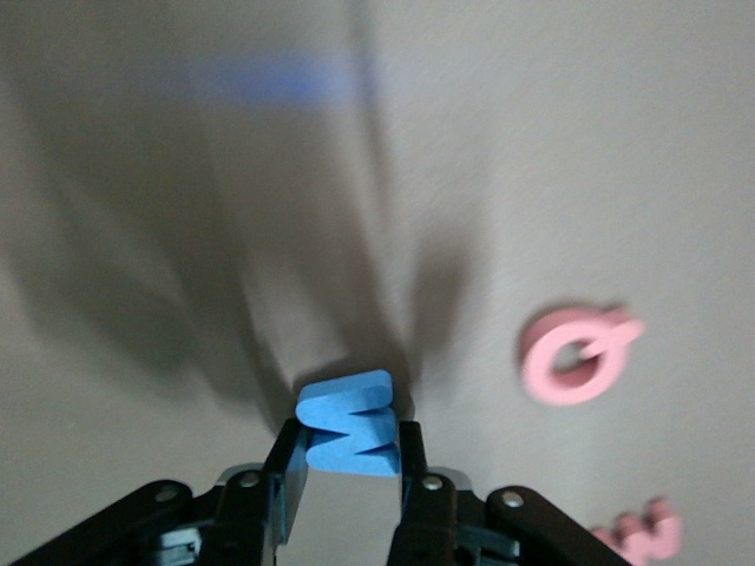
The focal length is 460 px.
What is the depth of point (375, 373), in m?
0.143
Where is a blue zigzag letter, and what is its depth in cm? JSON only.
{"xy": [349, 412], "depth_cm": 14.1}
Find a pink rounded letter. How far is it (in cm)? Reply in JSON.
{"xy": [604, 335], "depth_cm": 14.1}
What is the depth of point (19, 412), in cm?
14.6
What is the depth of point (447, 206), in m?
0.127
